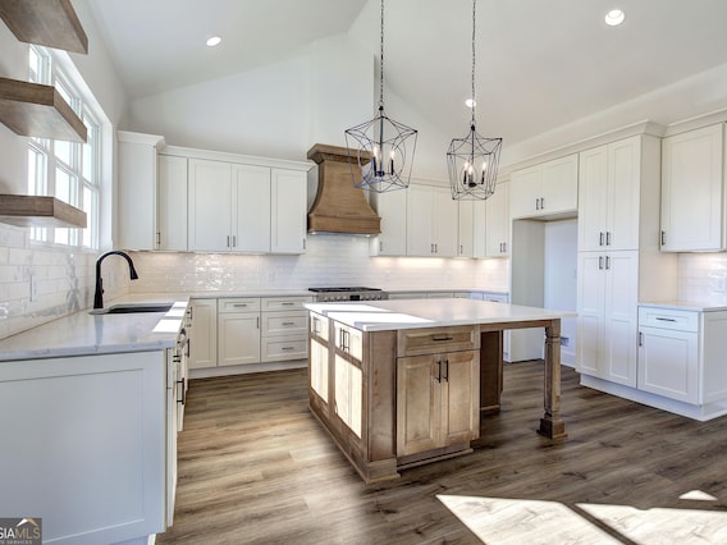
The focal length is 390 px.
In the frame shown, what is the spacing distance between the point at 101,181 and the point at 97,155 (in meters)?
0.22

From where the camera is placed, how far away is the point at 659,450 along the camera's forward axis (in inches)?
106

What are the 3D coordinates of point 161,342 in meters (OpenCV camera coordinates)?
(-0.80, 0.28, 1.59)

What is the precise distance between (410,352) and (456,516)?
34.4 inches

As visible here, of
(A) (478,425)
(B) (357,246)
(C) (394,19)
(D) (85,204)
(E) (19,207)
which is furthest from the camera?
(B) (357,246)

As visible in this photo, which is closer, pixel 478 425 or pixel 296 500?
pixel 296 500

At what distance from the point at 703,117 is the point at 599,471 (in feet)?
10.2

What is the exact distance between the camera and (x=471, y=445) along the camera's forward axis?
275cm

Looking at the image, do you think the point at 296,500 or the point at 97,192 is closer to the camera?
the point at 296,500

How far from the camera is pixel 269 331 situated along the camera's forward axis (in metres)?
4.64

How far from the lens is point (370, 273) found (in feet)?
18.8

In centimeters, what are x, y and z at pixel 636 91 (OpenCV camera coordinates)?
(282, -187, 402)

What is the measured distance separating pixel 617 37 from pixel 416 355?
347cm

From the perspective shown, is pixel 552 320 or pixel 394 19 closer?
pixel 552 320

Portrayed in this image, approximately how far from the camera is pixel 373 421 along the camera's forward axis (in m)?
2.33

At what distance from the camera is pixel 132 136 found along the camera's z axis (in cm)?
390

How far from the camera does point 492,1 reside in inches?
150

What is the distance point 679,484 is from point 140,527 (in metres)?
2.81

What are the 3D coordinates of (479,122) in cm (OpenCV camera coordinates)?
(160, -207, 541)

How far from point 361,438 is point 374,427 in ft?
0.40

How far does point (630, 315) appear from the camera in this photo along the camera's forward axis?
371 cm

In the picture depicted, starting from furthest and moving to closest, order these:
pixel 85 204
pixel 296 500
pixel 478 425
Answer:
pixel 85 204
pixel 478 425
pixel 296 500

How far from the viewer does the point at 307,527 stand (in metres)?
1.90
